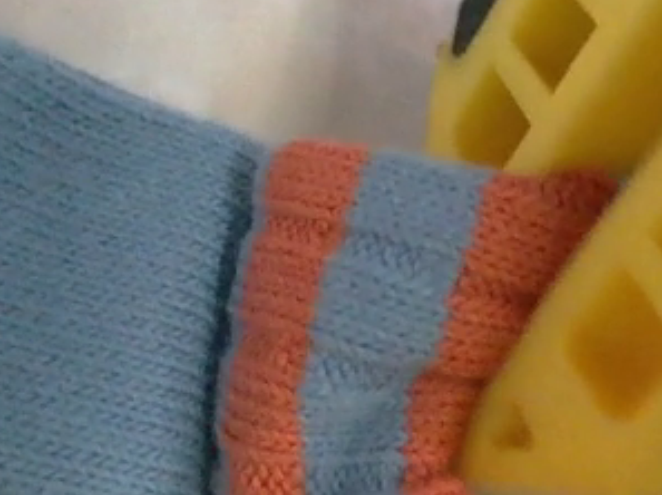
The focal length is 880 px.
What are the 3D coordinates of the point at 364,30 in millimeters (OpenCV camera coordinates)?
(5, -30, 126)

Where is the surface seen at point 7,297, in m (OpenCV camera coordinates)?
(-0.030, 0.005, 0.088)

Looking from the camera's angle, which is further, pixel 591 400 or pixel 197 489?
pixel 197 489

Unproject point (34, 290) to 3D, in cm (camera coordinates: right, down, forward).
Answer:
(-2.8, 0.4, 8.9)

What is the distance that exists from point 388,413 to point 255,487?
0.01 metres

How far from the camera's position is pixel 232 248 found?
9.7 cm

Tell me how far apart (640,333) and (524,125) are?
3.3 cm

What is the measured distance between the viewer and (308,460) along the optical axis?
7.9cm

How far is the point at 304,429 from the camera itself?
0.262ft

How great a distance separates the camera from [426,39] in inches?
5.20

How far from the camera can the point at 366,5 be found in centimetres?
12.7

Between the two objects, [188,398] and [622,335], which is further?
[188,398]

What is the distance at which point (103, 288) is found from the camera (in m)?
0.09

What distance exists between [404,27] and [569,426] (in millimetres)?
79

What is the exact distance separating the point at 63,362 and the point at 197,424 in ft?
0.05

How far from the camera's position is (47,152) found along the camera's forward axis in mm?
93

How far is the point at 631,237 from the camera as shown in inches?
2.52

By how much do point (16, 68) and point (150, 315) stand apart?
2.7 cm

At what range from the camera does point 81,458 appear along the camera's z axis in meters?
0.09

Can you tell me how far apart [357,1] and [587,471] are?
82 mm
